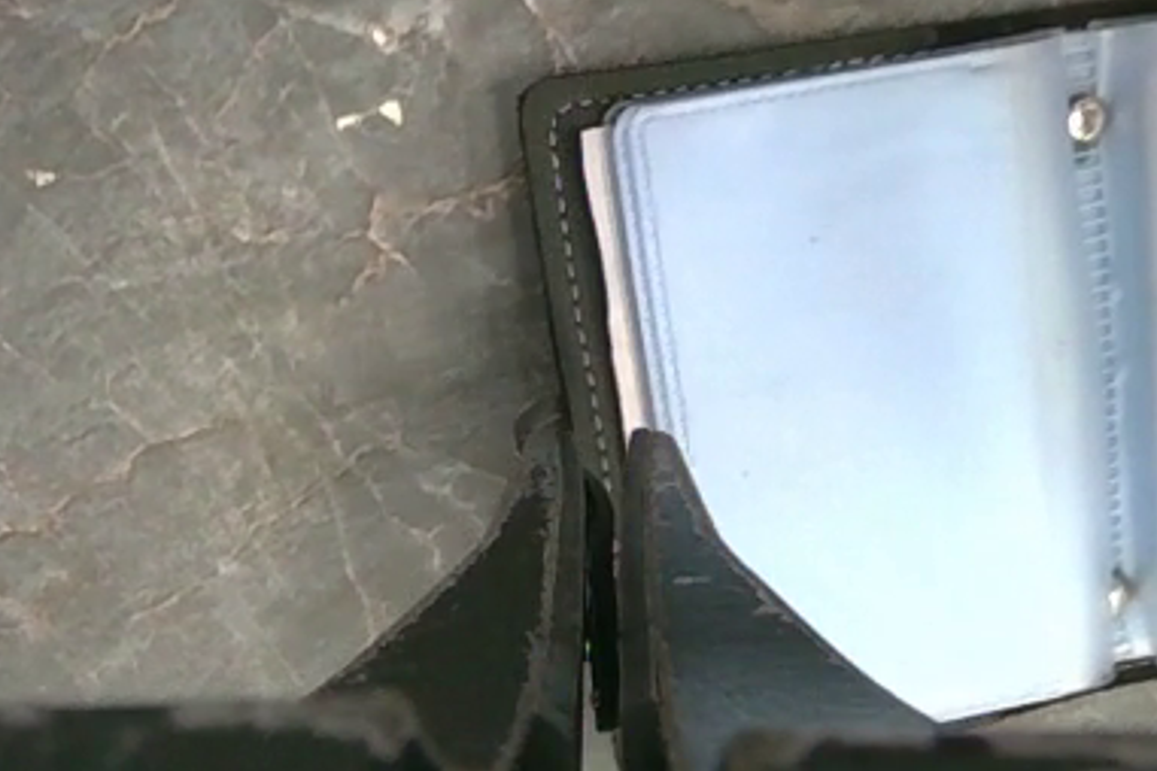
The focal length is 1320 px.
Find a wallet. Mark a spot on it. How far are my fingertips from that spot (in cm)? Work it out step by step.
Where the fingertips would meet: pixel (608, 465), depth ≈ 14.9 cm
Wallet: pixel (1091, 298), depth ≈ 18.9 cm
Ahead = object depth - fingertip depth = 18.9 - 14.9 = 4.0 cm
Right of the fingertips ≈ 6.9 cm
Down from the fingertips ≈ -1.9 cm
Straight-line distance = √(ahead² + right² + down²) = √(4.0² + 6.9² + (-1.9)²) = 8.2 cm
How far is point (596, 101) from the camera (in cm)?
17.7
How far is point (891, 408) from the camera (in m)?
0.188
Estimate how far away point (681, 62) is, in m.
0.178
